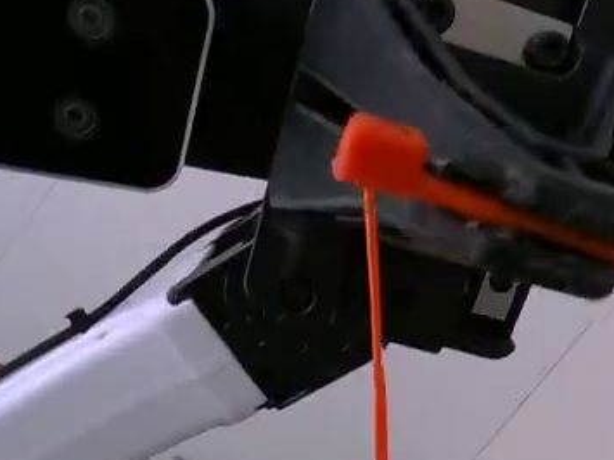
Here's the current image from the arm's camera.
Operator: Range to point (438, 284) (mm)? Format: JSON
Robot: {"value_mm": 159}
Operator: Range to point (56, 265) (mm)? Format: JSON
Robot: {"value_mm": 789}
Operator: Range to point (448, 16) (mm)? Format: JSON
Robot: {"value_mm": 120}
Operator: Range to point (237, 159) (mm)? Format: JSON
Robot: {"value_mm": 161}
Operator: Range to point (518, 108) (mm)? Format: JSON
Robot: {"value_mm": 115}
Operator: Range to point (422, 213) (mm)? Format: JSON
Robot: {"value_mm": 77}
